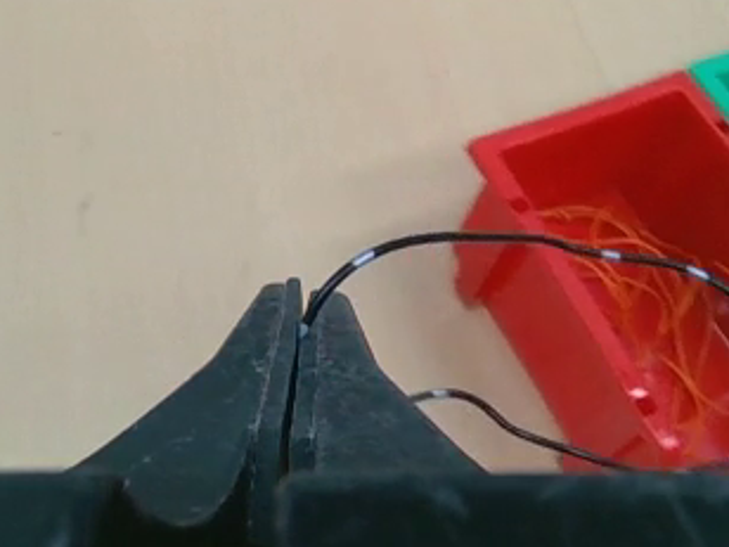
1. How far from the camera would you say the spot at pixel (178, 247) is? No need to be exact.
42 cm or so.
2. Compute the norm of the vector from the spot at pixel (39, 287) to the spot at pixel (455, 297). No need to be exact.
Around 18 cm, point to point.
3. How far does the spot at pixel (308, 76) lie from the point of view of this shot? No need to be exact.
It's about 48 cm away.
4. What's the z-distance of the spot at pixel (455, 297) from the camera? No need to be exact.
43 cm, roughly.
